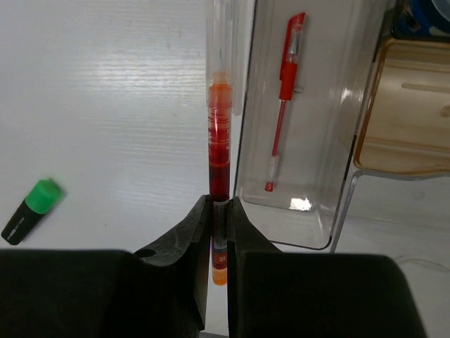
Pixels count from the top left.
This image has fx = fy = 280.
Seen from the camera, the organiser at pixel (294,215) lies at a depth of twenty-seven centimetres.
